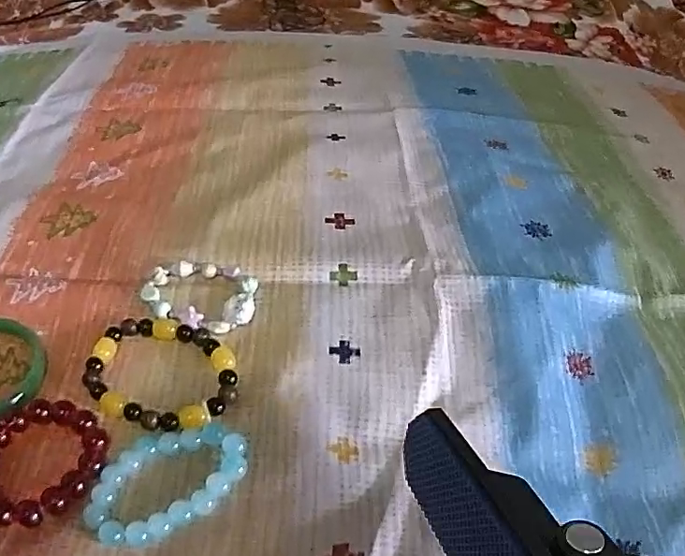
(1) Which object lies further away from the lens, the surface at 261,214 or the surface at 182,346? Reply in plain English.
Solution: I think the surface at 261,214.
(2) What's the depth to the surface at 561,336? Reply in plain English.
Solution: Around 32.4 centimeters.
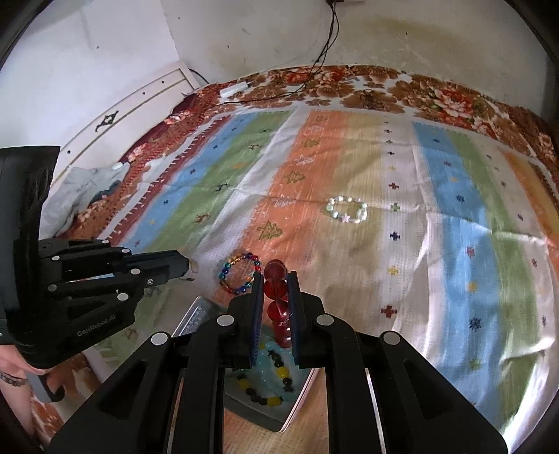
(3) Which object lies further away from the lens, the surface at 447,224 or the open metal tin located at 195,315? Reply in plain English.
Solution: I think the surface at 447,224.
(4) What's the depth to the surface at 103,242? Reply in plain English.
Solution: Around 13.3 centimeters.
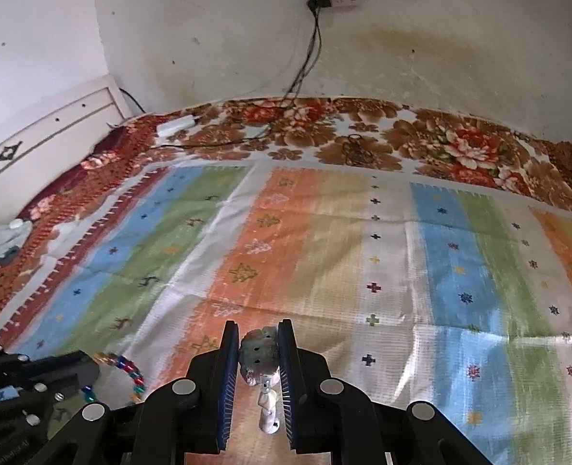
(5) Which object lies further away from the lens, the surface at 213,302 or the surface at 259,378? Reply in plain English.
Solution: I think the surface at 213,302.
(6) What's the depth to the surface at 89,383? Reply in plain English.
Solution: Around 13.9 centimeters.
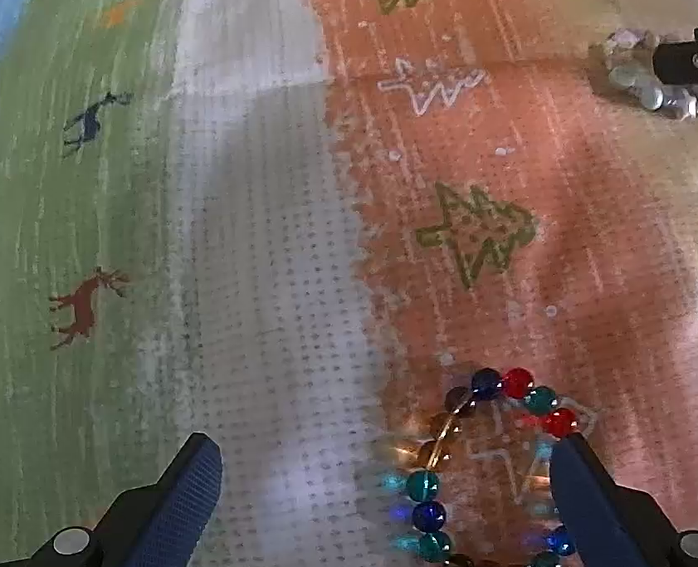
(7) What's the depth to the surface at 591,373? Reply in plain English.
Solution: Around 14.7 centimeters.
